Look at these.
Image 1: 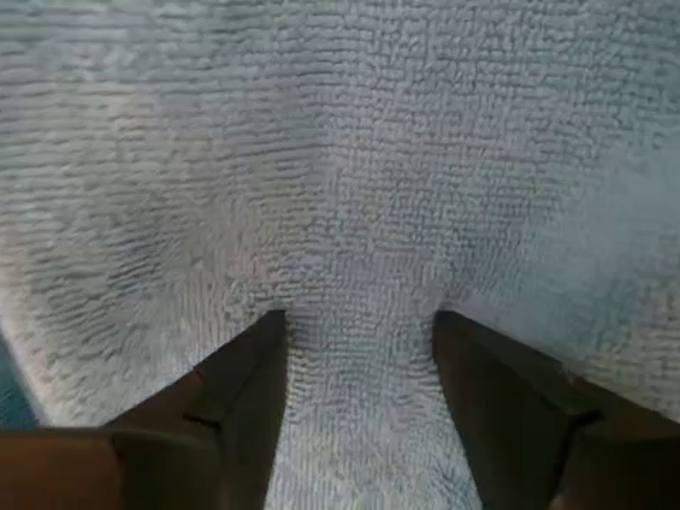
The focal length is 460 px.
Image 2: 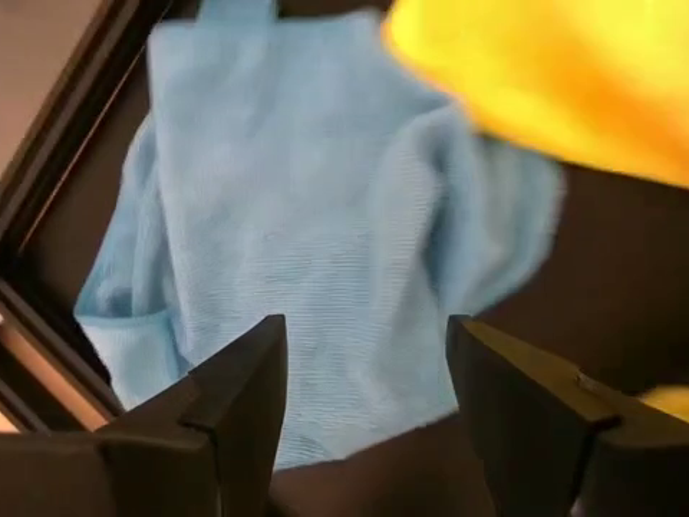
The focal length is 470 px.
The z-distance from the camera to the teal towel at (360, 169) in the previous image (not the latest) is 92 millimetres.
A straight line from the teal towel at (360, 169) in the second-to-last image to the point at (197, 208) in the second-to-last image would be 36 millimetres long.
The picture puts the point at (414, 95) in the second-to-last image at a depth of 86 millimetres.
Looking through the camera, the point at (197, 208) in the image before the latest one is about 98 millimetres away.
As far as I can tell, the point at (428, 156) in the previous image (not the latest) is 91 millimetres from the camera.
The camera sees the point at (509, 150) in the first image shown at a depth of 90 millimetres.
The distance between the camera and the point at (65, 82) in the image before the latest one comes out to 86 millimetres.
